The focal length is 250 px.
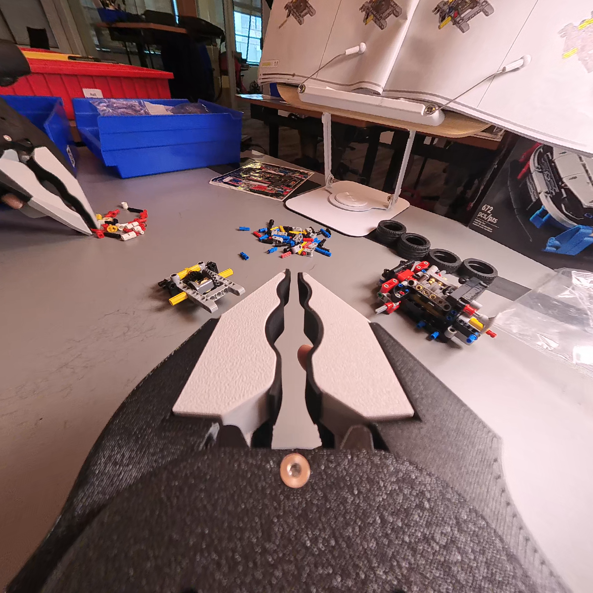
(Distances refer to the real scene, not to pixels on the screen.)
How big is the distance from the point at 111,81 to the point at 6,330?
0.751 metres

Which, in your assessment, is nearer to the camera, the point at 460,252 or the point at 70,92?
the point at 460,252

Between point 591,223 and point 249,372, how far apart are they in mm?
481

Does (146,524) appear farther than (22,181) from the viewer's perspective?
No

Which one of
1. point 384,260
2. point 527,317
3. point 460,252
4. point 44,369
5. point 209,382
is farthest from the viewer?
point 460,252

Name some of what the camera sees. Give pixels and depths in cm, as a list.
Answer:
- larger chassis (430,298): 24.7 cm
- small grey-and-yellow sub-assembly (202,287): 24.9 cm

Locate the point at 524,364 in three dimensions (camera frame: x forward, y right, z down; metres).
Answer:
(0.236, 0.216, 0.064)

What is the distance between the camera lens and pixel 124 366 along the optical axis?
0.202m

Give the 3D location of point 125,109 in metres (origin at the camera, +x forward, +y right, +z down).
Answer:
(0.556, -0.381, -0.417)

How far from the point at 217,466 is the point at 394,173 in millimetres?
2158

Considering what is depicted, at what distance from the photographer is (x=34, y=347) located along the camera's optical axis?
20.8cm

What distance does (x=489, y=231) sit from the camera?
1.394 ft

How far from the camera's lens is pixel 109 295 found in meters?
0.258

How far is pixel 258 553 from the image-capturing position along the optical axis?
0.040 meters

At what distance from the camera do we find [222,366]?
7.6 centimetres

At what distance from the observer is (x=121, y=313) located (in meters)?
0.243

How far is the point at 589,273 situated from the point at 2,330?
59.2cm

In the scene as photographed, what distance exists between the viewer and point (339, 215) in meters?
0.437
